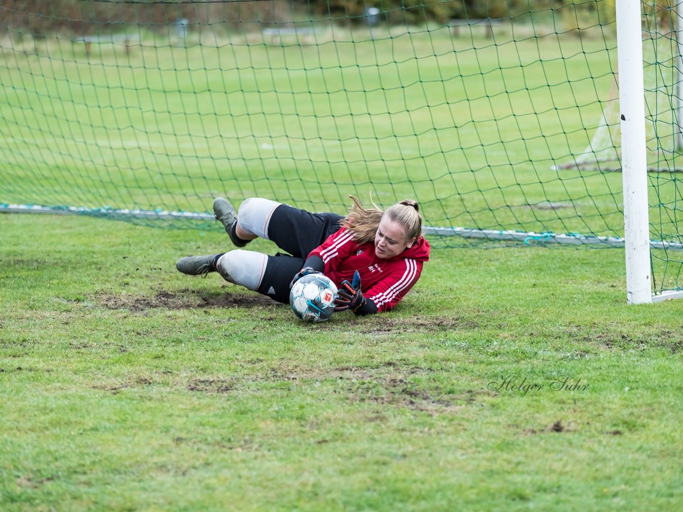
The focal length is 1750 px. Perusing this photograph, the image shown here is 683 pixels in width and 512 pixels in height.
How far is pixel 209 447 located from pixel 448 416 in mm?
1094

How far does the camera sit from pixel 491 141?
3406 cm

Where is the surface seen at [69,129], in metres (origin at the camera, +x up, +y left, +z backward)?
(2.55, 5.47, -35.23)

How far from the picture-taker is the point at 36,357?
30.0 feet

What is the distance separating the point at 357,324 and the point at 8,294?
284 cm

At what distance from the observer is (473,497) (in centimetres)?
583

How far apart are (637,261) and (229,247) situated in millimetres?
5676

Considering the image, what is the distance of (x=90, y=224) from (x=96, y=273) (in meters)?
4.61

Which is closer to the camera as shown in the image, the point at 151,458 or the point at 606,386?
the point at 151,458

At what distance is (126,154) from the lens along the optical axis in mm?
27726

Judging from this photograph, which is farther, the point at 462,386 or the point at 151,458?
the point at 462,386

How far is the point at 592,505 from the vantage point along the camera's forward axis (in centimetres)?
572

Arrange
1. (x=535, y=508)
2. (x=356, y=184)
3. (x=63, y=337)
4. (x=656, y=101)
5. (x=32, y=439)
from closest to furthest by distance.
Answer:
(x=535, y=508), (x=32, y=439), (x=63, y=337), (x=656, y=101), (x=356, y=184)

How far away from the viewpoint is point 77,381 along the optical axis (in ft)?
27.2

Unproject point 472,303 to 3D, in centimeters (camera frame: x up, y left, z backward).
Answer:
(-31, -85, -1143)

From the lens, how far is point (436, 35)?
78678 mm

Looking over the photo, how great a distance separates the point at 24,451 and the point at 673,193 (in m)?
13.3

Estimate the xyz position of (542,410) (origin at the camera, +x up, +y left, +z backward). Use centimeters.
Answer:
(-65, -85, -736)

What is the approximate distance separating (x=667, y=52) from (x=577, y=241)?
9.34 m

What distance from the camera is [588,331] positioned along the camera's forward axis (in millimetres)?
9833

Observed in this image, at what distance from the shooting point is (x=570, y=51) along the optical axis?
75.0 meters

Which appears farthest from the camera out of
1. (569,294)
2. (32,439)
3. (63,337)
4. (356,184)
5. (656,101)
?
(356,184)

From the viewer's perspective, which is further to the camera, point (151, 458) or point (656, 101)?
point (656, 101)
